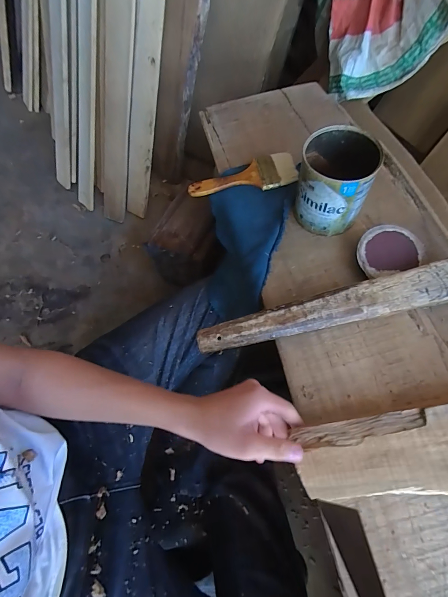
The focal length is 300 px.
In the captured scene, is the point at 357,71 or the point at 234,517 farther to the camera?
the point at 357,71

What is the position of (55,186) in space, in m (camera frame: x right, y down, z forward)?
(-0.580, -0.388, 1.028)

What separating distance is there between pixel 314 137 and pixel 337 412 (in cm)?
36.2

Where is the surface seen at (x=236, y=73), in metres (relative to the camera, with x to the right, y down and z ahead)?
(0.032, -0.582, 0.754)

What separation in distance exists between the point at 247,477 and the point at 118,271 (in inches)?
24.27

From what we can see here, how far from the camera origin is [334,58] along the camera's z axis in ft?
2.160

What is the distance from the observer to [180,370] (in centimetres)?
49.5

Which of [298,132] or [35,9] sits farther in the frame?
[35,9]

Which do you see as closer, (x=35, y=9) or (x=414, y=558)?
(x=414, y=558)

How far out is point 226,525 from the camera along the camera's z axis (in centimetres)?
50.3

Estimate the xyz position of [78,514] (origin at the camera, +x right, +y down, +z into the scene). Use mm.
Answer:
(-170, 253, 357)

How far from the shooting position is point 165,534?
51.8 centimetres

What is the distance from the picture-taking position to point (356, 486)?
302mm

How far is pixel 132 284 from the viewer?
824 mm

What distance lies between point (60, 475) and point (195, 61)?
90.1 centimetres

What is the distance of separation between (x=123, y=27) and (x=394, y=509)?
1.010 m

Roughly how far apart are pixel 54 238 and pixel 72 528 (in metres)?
0.800

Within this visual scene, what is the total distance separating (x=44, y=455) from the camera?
13.61 inches

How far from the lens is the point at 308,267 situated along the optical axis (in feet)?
1.454

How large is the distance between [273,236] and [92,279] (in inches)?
23.94

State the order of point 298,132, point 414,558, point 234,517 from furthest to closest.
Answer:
point 298,132 > point 234,517 > point 414,558

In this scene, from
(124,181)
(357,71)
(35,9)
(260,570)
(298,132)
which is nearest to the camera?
(260,570)

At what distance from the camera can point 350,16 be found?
24.62 inches
